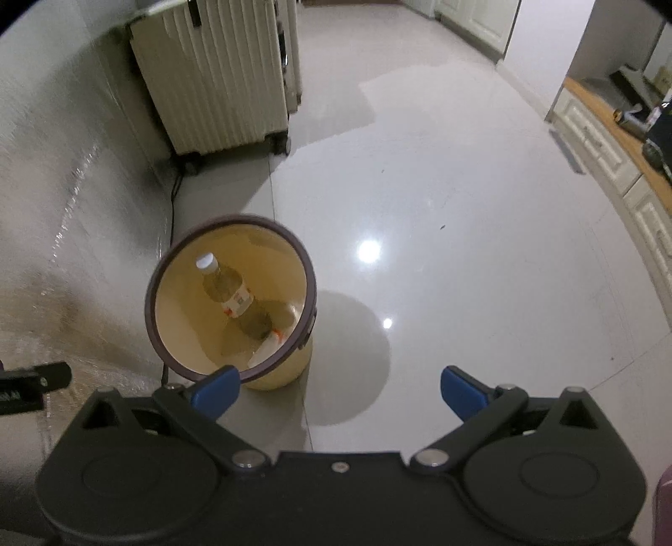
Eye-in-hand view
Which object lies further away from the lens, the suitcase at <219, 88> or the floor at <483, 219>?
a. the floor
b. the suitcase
a
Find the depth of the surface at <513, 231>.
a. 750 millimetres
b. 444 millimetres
a
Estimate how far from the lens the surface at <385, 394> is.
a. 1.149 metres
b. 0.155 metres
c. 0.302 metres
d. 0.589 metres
d
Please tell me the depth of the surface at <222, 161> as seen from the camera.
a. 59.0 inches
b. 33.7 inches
b
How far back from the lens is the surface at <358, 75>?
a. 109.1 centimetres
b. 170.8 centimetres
a
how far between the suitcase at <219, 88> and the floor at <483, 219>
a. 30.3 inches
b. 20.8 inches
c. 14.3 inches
a
